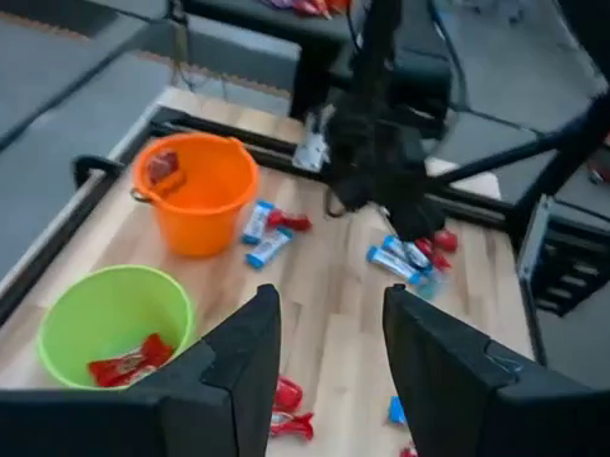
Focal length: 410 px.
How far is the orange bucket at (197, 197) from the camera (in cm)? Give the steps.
Real size ≈ 18.3 cm
Edges: (195, 133), (195, 255)
Apparent size = 255 − 133 = 122 px
Distance = focal length × real size ÷ apparent size = 410 × 18.3 ÷ 122 = 61.5 cm
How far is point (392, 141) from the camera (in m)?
0.452
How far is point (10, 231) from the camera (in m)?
1.572
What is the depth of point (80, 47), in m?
2.551
